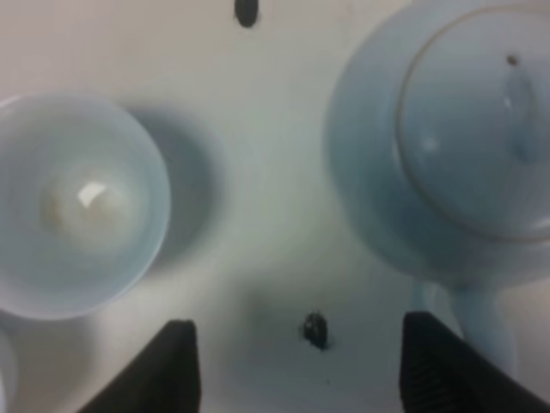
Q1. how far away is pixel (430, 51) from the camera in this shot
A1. roughly 6.8 in

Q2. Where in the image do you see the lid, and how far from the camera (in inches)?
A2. (481, 129), 6.7 in

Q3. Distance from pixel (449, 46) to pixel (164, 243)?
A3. roughly 4.5 in

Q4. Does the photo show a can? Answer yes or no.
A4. no

